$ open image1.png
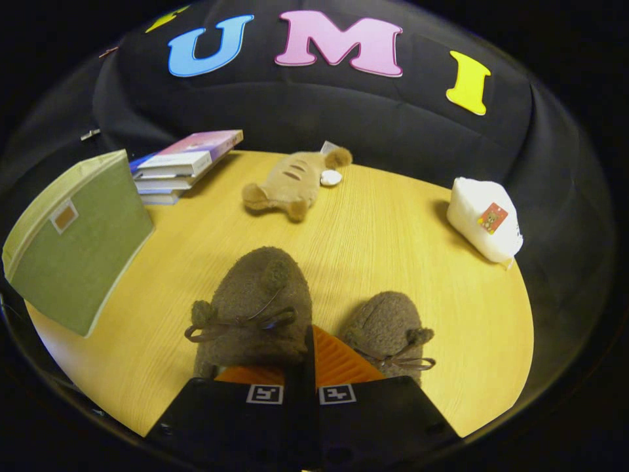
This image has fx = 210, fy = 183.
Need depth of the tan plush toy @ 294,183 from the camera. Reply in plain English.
Seen from the camera, the tan plush toy @ 294,183 lies at a depth of 0.338 m.

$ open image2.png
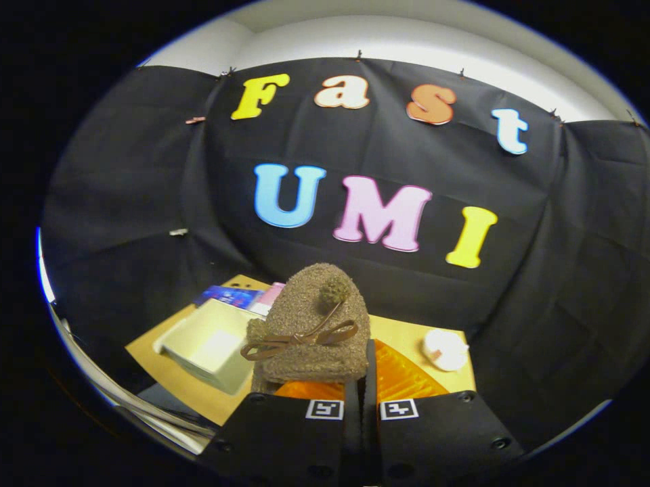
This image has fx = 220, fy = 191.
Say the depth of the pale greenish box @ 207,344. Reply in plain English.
In camera coordinates, the pale greenish box @ 207,344 has a depth of 0.615 m.

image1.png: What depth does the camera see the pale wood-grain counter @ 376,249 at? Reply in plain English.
The distance between the camera and the pale wood-grain counter @ 376,249 comes out to 0.313 m.

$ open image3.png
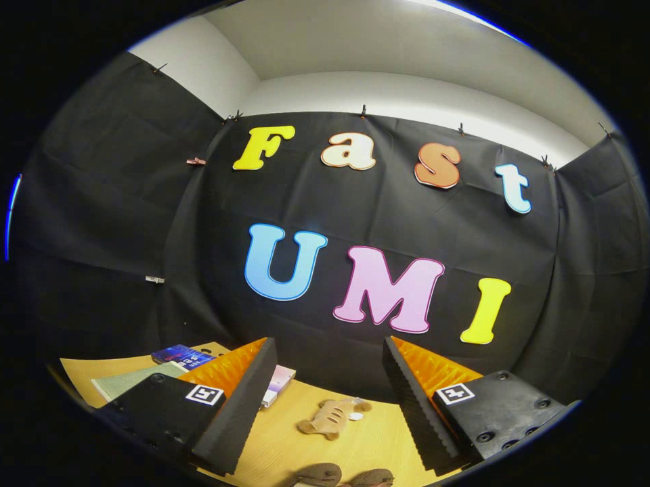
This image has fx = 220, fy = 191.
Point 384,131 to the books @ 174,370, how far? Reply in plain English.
The vector from point 384,131 to the books @ 174,370 has a length of 1.260 m.

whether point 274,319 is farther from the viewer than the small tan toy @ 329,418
Yes.

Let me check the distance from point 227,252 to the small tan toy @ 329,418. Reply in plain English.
The distance from point 227,252 to the small tan toy @ 329,418 is 0.828 m.

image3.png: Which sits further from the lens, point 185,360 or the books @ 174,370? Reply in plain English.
Between the books @ 174,370 and point 185,360, the more distant from the lens is point 185,360.

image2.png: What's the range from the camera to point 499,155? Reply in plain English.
Point 499,155 appears at a camera distance of 0.651 m.

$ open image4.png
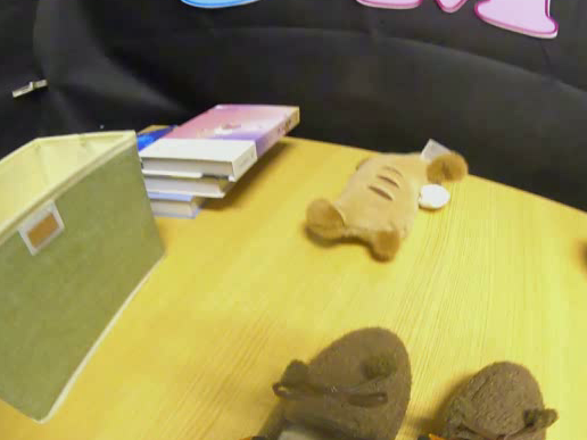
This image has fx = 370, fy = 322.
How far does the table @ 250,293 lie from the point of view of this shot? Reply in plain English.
The table @ 250,293 has a depth from the camera of 0.374 m.

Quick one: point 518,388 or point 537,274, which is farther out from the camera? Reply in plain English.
In this photo, of point 537,274 and point 518,388, the more distant one is point 537,274.

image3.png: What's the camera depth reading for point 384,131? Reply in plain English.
Point 384,131 sits 0.876 m from the camera.

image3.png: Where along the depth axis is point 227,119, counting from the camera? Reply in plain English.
The distance between the camera and point 227,119 comes out to 1.174 m.

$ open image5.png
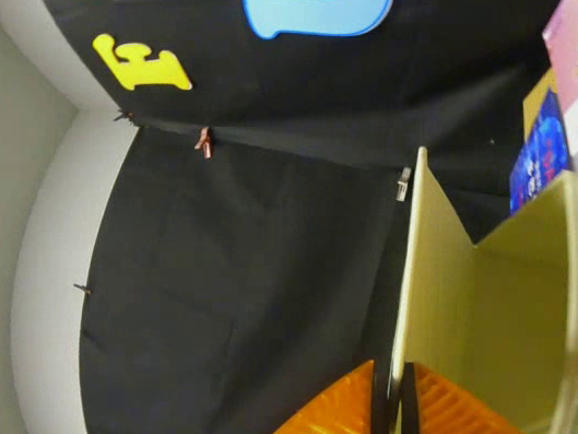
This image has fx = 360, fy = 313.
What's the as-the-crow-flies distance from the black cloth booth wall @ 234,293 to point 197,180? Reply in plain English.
The segment joining the black cloth booth wall @ 234,293 and point 197,180 has a length of 0.484 m.

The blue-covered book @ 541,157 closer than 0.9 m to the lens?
Yes.

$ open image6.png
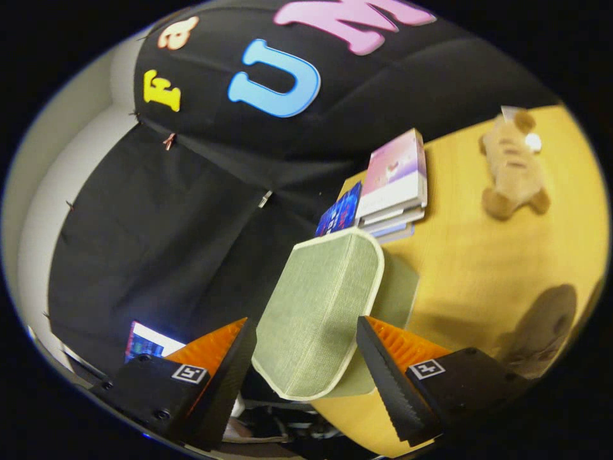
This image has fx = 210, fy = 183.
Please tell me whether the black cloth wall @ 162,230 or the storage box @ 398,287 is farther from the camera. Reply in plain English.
Of the black cloth wall @ 162,230 and the storage box @ 398,287, the more distant from the viewpoint is the black cloth wall.

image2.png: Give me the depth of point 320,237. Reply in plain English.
The camera is separated from point 320,237 by 0.985 m.

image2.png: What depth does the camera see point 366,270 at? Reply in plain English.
Point 366,270 appears at a camera distance of 0.970 m.

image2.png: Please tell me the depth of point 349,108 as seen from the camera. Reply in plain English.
In camera coordinates, point 349,108 has a depth of 0.773 m.

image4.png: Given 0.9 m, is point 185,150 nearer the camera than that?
Yes.

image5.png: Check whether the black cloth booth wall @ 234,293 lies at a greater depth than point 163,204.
No.

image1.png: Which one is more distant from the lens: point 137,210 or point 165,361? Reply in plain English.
Of point 137,210 and point 165,361, the more distant from the viewpoint is point 137,210.

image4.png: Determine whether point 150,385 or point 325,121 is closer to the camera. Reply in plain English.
Of point 150,385 and point 325,121, the one in front from the camera's view is point 150,385.

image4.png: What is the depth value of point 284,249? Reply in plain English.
Seen from the camera, point 284,249 lies at a depth of 0.435 m.

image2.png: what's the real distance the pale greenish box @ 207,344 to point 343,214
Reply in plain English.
Point 343,214 lies at a distance from the pale greenish box @ 207,344 of about 0.787 m.

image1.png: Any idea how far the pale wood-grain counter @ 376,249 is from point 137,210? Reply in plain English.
Measured in 3D, the distance from the pale wood-grain counter @ 376,249 to point 137,210 is 0.385 m.

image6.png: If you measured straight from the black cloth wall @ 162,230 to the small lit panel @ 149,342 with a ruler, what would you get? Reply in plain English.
The distance from the black cloth wall @ 162,230 to the small lit panel @ 149,342 is 0.659 m.

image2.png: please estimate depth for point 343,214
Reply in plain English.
In camera coordinates, point 343,214 has a depth of 0.925 m.

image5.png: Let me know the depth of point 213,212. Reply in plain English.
Along the camera's viewing axis, point 213,212 is 1.193 m out.

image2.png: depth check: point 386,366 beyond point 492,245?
No.

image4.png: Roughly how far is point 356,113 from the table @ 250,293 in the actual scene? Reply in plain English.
The table @ 250,293 lies at a distance from point 356,113 of about 0.498 m.

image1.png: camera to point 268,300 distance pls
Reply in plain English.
The camera sees point 268,300 at a depth of 0.129 m.

